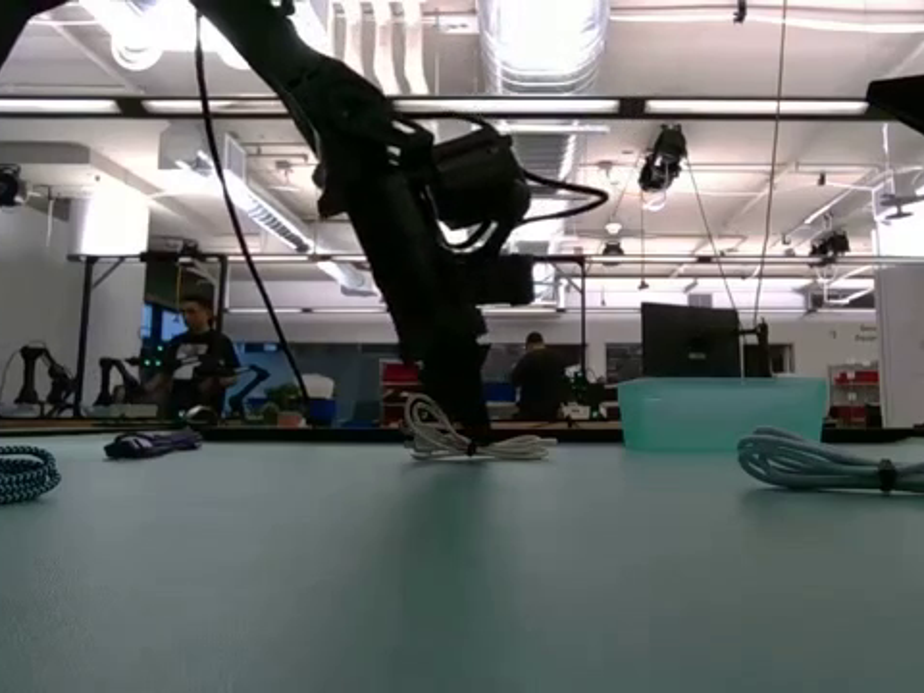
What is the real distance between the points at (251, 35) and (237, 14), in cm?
1.7
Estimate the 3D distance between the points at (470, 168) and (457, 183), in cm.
1.6
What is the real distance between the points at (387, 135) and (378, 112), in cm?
1.8
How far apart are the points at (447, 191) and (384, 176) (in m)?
0.046
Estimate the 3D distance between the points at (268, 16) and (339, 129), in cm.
10.1
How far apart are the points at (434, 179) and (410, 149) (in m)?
0.029
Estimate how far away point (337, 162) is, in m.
0.462
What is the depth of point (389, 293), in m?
0.459
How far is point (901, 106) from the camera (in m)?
0.436
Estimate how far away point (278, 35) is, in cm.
44.8
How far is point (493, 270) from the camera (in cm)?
46.2
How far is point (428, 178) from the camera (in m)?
0.471
